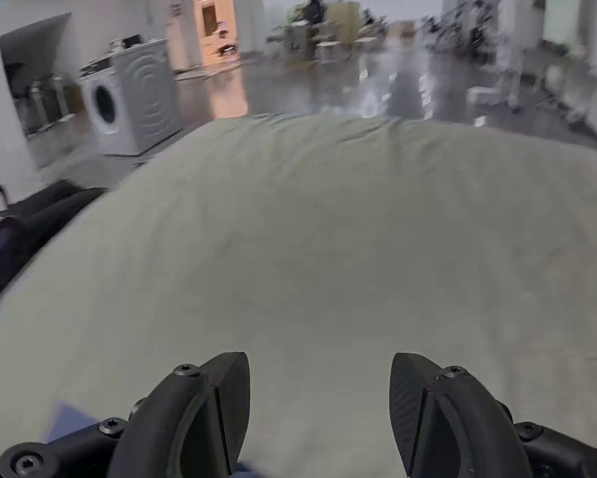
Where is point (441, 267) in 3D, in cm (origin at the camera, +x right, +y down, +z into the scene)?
(20.1, 4.2, 38.3)

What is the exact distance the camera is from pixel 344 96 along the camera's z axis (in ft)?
9.848

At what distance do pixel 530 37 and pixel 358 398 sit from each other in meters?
6.114

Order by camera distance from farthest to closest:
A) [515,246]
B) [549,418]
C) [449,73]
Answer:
[449,73]
[515,246]
[549,418]

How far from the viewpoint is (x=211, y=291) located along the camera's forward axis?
0.396m

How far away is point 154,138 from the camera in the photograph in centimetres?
215.8

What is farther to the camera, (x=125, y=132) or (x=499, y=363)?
(x=125, y=132)

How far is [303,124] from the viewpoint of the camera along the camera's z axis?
0.878 meters

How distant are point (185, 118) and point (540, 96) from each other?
4830 mm

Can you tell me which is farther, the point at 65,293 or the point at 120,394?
the point at 65,293

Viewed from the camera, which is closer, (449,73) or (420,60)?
(449,73)

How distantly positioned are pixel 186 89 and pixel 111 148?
9.304 feet

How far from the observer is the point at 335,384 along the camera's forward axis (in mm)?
282

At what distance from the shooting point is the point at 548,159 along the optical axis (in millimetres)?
609

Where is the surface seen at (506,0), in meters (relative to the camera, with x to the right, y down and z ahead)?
(3.697, -4.334, 3.219)

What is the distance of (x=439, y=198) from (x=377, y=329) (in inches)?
12.27

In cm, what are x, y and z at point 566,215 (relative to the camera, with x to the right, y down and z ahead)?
(54.2, -4.3, 43.3)

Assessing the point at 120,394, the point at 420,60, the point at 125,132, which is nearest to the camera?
the point at 120,394

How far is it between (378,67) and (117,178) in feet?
13.991

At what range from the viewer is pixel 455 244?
414 millimetres

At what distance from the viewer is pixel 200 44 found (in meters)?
5.901

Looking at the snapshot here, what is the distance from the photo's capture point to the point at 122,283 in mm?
420

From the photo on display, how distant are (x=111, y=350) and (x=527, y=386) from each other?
0.507 meters
